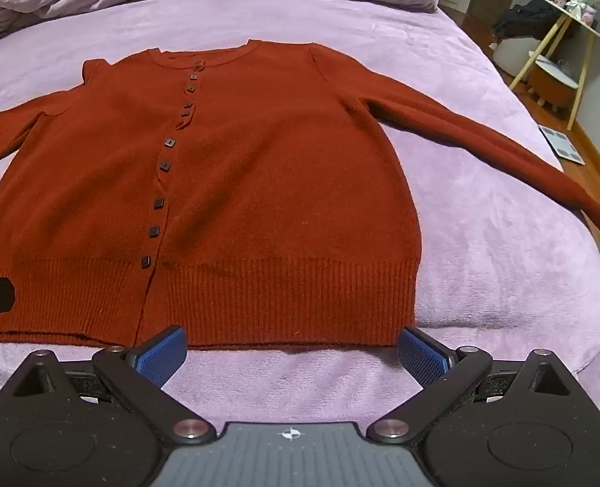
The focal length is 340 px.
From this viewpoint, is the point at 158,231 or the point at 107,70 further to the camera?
the point at 107,70

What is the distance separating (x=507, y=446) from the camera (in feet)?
0.145

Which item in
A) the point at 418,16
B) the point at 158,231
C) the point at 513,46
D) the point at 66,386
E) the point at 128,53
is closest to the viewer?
the point at 66,386

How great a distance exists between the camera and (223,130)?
337 millimetres

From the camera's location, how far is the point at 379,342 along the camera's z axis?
0.242m

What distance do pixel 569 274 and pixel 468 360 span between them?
1.092 feet

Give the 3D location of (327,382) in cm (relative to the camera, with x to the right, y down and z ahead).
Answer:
(2.0, 10.1, 23.0)

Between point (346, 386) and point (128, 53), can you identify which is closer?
point (346, 386)

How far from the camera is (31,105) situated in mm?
382

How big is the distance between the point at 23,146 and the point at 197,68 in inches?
10.86

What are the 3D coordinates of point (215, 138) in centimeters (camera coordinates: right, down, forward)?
(-8.6, -10.8, 32.8)

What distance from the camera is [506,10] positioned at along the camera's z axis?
160.0 cm

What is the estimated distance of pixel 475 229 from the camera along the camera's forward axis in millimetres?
296

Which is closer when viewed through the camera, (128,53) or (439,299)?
(439,299)

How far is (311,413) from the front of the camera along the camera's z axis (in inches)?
8.54

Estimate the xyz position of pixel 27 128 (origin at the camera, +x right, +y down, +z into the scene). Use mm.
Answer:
(-375, -163, 335)

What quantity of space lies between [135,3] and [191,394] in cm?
103.4

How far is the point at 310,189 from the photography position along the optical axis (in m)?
0.310

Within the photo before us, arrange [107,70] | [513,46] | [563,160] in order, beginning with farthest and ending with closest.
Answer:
[513,46] > [563,160] > [107,70]

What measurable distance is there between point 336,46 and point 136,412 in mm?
622

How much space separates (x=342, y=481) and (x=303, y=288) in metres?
0.216

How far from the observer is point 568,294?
275 mm

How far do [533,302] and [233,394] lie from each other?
0.282 m
